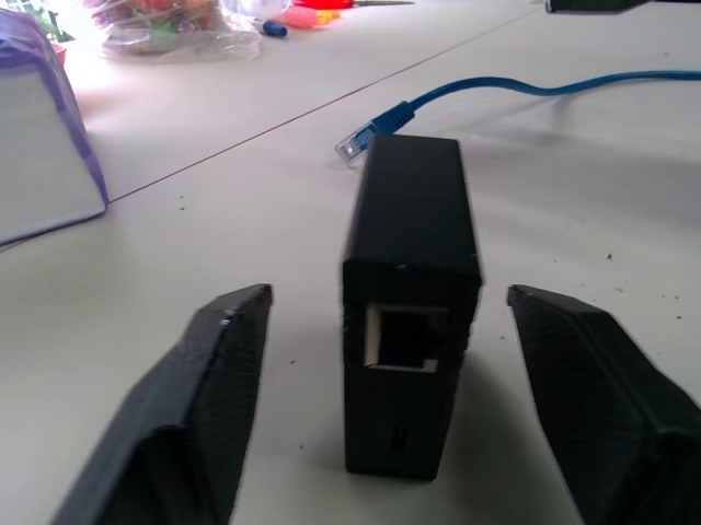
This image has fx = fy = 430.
pixel (9, 56) depth value (m) = 0.147
farther of the plug at (356, 142) and pixel (284, 28) = pixel (284, 28)
the box at (412, 301) depth (m) = 0.072
camera-to-pixel (219, 380) distance (m) = 0.067
front-most of pixel (418, 411), pixel (679, 311) = pixel (418, 411)
pixel (375, 150) distance from lens (m) = 0.108
depth of pixel (352, 503) (m) = 0.090
